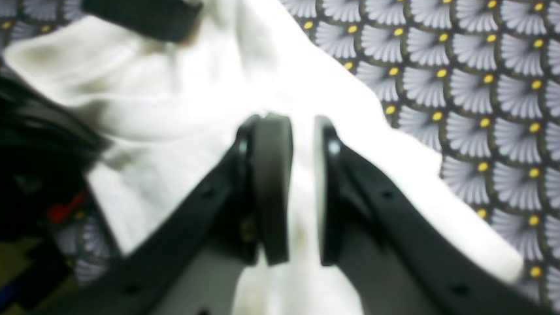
Weighing the spot at pixel (204, 244) against the spot at pixel (315, 0) for camera distance, the nearer is the spot at pixel (204, 244).
The spot at pixel (424, 258) has a depth from the camera of 0.062 meters.
The camera is separated from the spot at pixel (61, 104) by 0.203 meters.
From the lens, the spot at pixel (64, 97) is about 0.209 meters away.
From where the picture was taken, the spot at pixel (515, 47) is about 0.206 meters away.
The spot at pixel (123, 208) lies at roughly 0.195 meters from the camera.
A string stretched from the spot at pixel (315, 0) to the spot at pixel (64, 97) would measure 0.157 meters.
